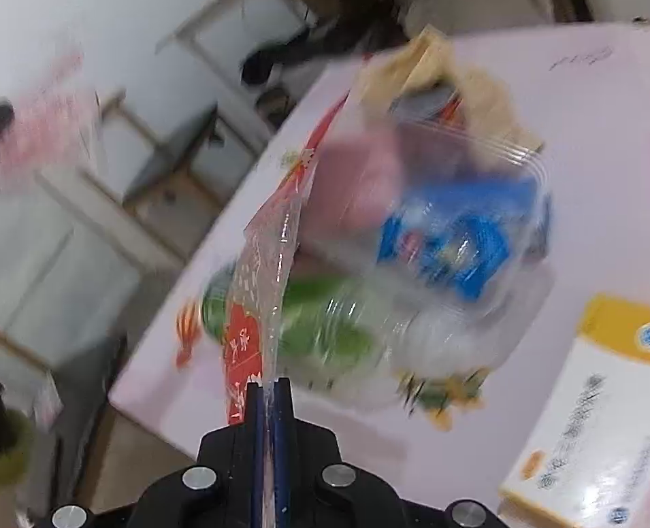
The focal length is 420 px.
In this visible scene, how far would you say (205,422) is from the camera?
34.0cm

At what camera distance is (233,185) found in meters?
1.95

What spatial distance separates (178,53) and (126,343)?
1538mm

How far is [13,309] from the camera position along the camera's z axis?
54.49 inches

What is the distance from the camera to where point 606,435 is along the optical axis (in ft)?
0.51

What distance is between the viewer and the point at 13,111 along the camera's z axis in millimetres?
223

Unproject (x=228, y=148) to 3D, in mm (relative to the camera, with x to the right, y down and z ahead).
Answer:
(-444, -551, 1902)

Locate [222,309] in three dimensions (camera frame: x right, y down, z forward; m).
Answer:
(-0.083, 0.037, 0.334)

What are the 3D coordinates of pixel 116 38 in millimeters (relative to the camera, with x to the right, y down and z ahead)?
(-860, -1012, 1480)

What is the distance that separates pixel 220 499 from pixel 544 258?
0.27 metres

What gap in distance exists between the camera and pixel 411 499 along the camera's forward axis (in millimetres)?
211

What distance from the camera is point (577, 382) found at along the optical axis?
0.18 metres

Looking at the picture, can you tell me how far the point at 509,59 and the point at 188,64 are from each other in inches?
66.05

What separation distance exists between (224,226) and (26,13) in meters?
1.61

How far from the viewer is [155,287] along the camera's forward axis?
69.14 inches

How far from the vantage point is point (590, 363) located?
18.4 cm

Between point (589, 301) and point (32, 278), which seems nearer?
point (589, 301)

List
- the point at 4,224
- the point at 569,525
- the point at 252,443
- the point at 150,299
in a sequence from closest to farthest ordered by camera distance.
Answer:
the point at 252,443 < the point at 569,525 < the point at 4,224 < the point at 150,299

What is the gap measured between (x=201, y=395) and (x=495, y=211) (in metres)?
0.30

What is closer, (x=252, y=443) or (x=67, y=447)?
(x=252, y=443)

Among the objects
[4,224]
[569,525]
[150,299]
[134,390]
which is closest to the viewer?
[569,525]

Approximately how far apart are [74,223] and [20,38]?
2.857 ft

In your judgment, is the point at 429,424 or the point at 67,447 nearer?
the point at 429,424
